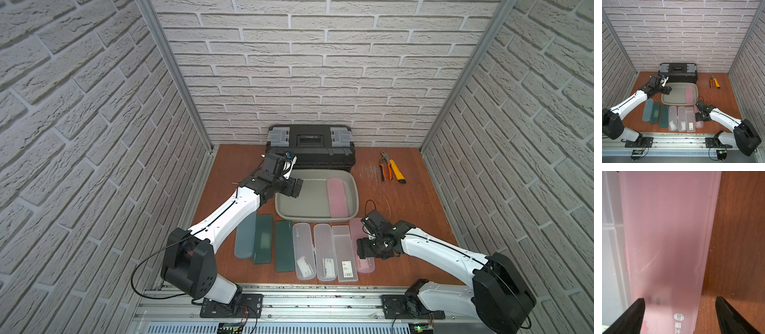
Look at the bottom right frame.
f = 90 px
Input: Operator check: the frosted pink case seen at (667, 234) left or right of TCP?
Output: left
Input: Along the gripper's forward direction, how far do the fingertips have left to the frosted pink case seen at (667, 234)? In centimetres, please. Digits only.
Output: 2.0
